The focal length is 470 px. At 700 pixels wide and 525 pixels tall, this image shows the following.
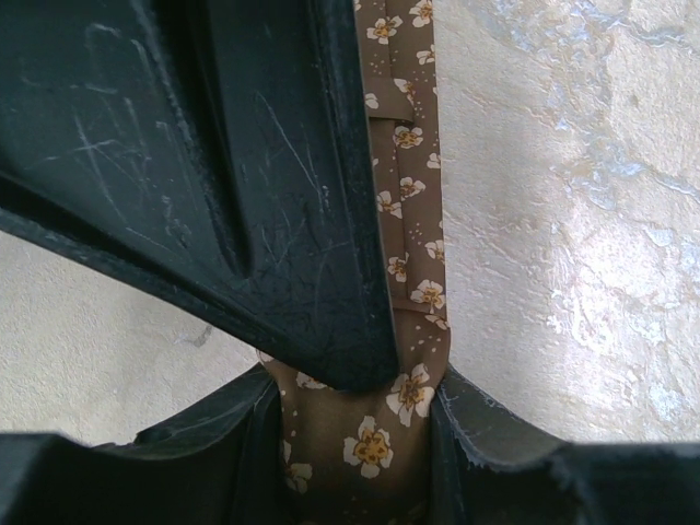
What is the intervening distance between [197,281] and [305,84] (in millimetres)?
37

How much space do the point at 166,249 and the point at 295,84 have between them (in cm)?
3.3

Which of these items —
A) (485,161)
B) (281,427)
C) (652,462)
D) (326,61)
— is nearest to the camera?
(652,462)

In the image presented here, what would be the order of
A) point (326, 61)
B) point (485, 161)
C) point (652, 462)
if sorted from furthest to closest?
point (485, 161)
point (326, 61)
point (652, 462)

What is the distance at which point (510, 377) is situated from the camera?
147 mm

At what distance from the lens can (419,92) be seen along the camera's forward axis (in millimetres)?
171

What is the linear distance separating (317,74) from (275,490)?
79 millimetres

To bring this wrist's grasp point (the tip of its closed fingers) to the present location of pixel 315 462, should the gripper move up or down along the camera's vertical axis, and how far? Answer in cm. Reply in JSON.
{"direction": "down", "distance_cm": 1.9}

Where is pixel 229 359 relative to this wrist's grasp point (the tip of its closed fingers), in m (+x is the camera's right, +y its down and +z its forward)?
(-0.045, 0.008, 0.016)

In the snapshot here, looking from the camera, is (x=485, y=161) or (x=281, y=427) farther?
(x=485, y=161)

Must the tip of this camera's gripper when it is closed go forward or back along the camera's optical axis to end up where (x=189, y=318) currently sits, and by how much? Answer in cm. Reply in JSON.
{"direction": "forward", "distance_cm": 2.2}

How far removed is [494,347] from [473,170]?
0.206 ft

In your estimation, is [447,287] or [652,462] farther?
[447,287]

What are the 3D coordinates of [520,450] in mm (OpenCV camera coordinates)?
(22, 25, 60)

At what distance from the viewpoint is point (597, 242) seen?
0.500 feet

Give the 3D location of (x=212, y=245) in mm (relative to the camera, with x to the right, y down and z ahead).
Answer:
(-22, -3, 79)

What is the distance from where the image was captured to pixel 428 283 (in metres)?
0.153

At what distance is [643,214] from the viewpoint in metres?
0.152

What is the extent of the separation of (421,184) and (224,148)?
3.96 inches

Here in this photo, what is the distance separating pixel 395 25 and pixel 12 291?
17.4 cm

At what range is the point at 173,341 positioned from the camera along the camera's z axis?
0.169 m

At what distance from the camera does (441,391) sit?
9.6cm

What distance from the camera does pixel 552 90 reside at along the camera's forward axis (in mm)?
168

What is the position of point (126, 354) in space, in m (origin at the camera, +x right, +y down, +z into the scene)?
(-0.078, 0.032, 0.171)

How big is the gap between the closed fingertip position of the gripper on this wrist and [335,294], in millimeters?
66

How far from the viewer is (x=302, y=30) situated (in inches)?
2.57
